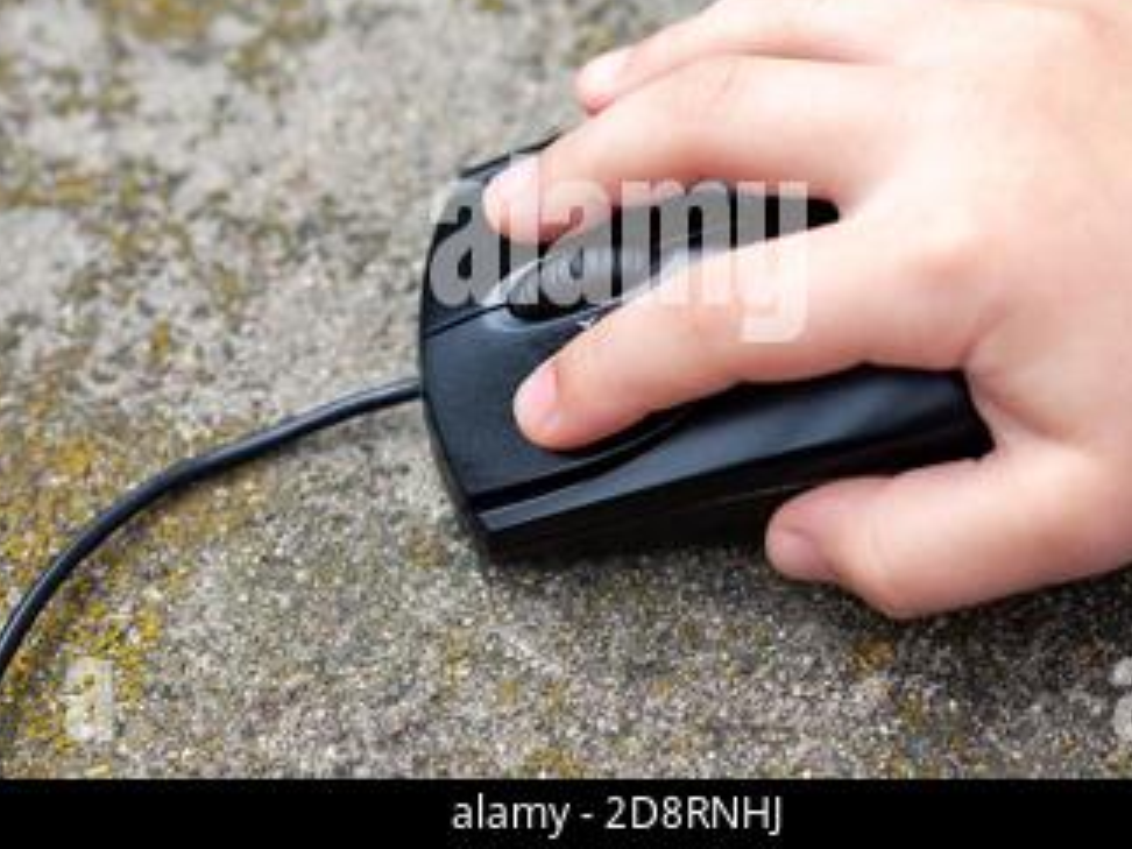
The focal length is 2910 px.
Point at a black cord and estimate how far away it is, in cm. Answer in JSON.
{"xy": [120, 518], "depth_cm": 45.4}
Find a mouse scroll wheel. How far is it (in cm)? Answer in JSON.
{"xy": [578, 281], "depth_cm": 43.7}
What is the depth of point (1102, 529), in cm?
41.3
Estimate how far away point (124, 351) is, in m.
0.478
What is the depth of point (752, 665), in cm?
43.6
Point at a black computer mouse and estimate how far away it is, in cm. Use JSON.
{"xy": [665, 448], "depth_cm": 42.6}
